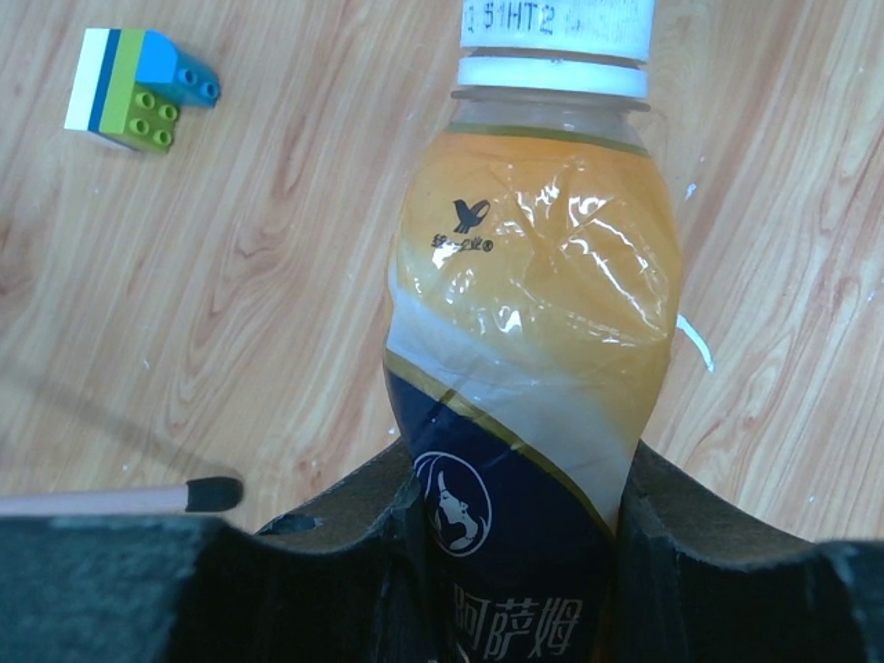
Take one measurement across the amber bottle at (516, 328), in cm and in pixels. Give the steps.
Actual size ≈ 4.0 cm
Edges: (390, 322), (671, 337)
Size in the image = √((671 - 390)² + (337 - 322)²) = 281 px
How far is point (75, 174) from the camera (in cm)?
39.7
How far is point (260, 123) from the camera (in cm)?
35.8
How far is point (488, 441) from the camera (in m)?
0.08
